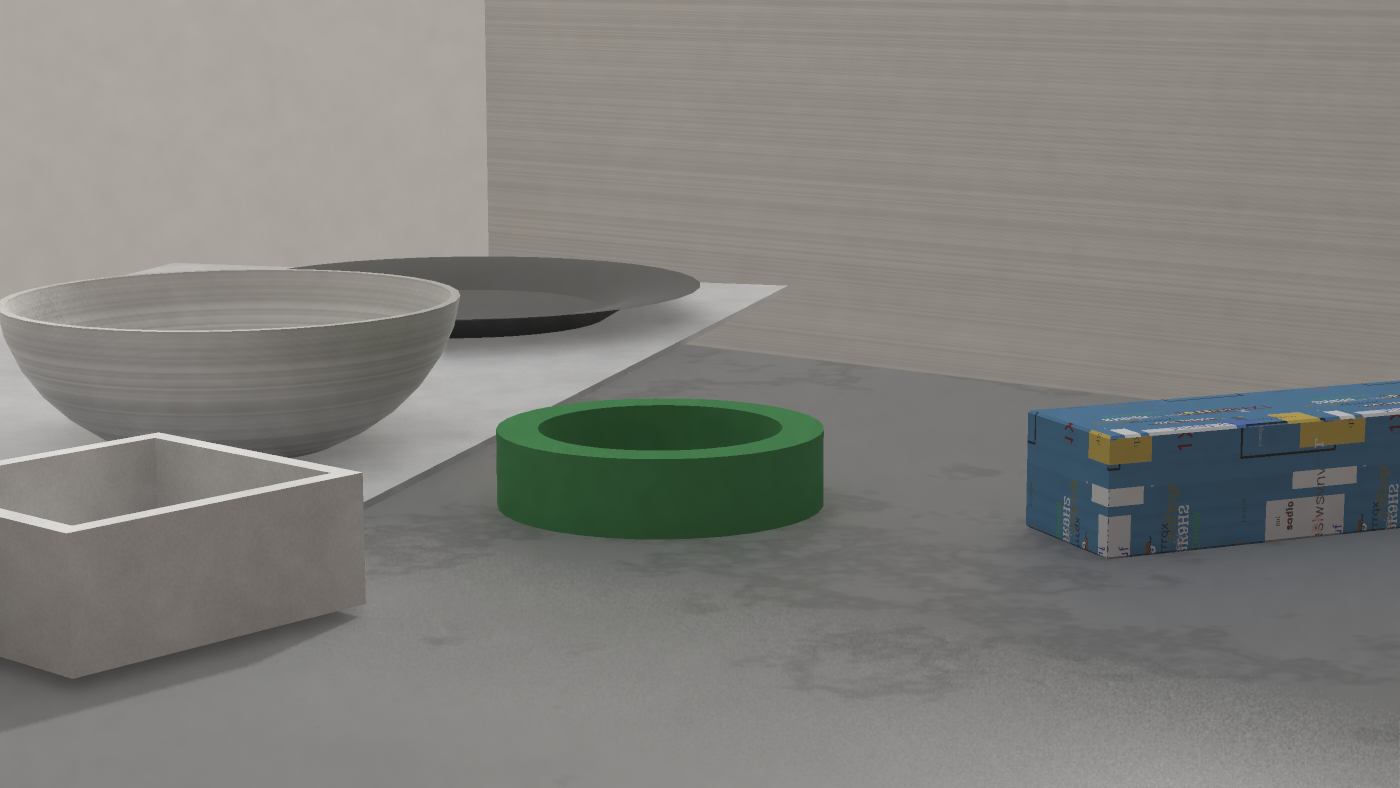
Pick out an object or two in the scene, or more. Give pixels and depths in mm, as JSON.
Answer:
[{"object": "tray", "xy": [169, 552], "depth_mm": 628}, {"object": "bowl", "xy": [231, 370], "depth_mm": 815}]

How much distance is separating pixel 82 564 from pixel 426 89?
4306mm

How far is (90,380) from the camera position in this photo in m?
0.825

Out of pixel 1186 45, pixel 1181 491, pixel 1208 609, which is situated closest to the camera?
pixel 1208 609

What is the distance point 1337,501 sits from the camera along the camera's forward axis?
0.764 meters

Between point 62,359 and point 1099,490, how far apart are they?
1.083 feet

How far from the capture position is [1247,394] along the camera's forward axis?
0.797 metres

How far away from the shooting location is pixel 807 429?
2.634 ft

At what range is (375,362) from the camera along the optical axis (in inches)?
33.02

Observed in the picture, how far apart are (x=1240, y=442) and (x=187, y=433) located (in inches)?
13.04

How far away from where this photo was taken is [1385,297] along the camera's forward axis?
1.220 m

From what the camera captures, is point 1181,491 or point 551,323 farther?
point 551,323

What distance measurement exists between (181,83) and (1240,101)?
3481mm

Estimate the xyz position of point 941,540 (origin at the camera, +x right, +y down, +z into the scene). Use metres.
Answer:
(0.071, 0.043, 0.760)

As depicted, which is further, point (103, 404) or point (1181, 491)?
point (103, 404)

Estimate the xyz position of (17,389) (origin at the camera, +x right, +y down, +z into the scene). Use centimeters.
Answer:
(-26.3, -0.2, 100.1)

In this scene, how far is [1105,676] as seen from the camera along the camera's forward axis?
621 mm

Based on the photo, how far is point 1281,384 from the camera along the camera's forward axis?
1259 millimetres
